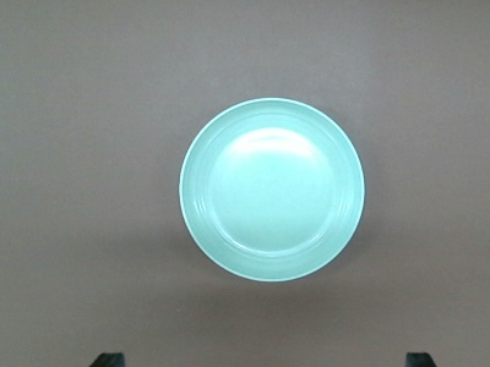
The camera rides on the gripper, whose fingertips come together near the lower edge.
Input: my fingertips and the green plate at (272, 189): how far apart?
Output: 36.6 centimeters.
